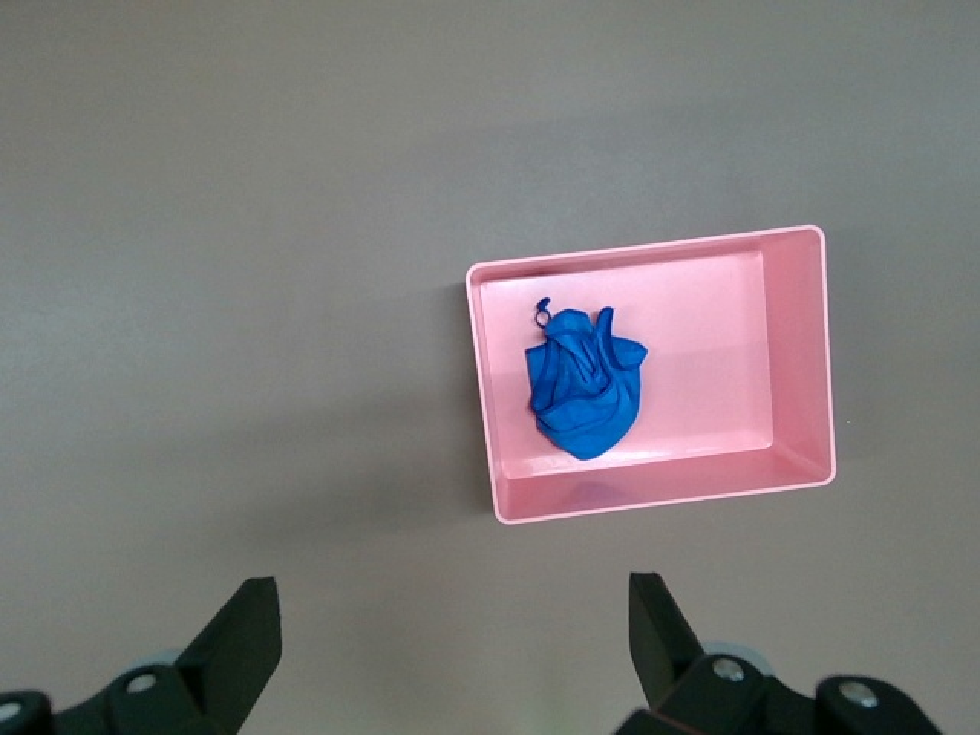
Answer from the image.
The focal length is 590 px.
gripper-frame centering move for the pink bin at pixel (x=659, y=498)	17.3 centimetres to the right, then 11.0 centimetres down.
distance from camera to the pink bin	56.9 centimetres.
